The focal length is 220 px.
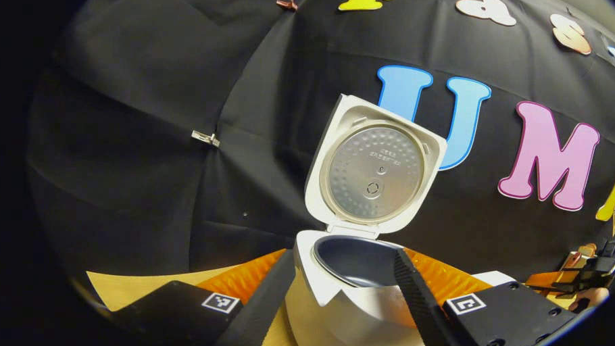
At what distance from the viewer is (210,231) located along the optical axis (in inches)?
25.67

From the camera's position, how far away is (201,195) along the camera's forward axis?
63.8 cm

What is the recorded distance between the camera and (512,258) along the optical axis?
0.378 metres

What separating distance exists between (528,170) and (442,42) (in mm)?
529

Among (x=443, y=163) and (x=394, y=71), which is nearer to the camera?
(x=443, y=163)

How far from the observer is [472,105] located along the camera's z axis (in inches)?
17.04

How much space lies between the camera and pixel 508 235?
39.3 centimetres

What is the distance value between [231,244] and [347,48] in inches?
34.46

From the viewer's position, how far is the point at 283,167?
2.428 ft

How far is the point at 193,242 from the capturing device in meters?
0.614

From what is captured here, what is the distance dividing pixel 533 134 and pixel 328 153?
56.4cm

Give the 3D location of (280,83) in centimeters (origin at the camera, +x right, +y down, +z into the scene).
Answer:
(-11.2, -36.5, 72.8)

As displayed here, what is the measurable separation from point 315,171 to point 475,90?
511 millimetres

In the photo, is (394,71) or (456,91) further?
(394,71)

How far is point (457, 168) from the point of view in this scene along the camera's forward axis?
0.471 metres

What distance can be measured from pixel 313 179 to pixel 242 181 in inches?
16.11

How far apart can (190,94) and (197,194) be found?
0.341 metres

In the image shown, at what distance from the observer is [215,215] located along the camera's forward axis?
0.670 metres

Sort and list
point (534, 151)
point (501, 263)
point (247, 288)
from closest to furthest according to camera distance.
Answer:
point (247, 288) < point (534, 151) < point (501, 263)

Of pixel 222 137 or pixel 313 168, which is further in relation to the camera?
pixel 222 137

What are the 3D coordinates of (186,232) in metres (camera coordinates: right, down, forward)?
(-0.395, 0.217, 0.595)

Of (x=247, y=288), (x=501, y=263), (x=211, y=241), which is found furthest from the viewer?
(x=211, y=241)

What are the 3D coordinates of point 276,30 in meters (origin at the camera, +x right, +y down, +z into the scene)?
(-0.159, -0.648, 0.706)
